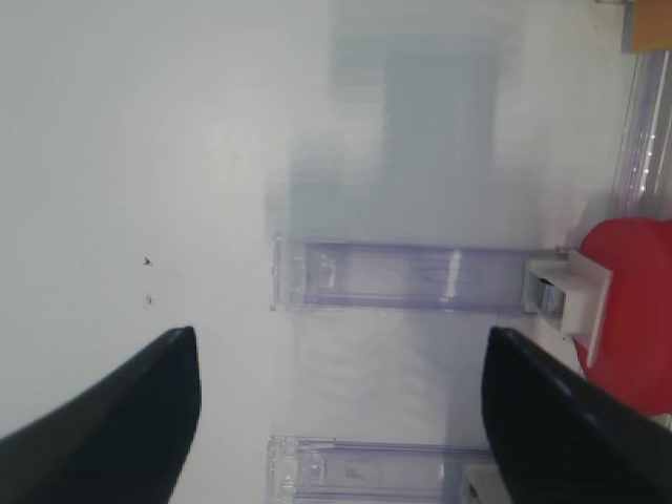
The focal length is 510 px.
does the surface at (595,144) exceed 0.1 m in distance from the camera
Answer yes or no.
yes
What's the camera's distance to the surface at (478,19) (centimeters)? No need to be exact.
23 cm
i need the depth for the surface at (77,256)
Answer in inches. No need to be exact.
10 in
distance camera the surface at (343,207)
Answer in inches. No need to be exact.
10 in
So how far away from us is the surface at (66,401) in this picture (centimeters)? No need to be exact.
27 cm
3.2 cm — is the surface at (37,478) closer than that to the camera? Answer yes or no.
no
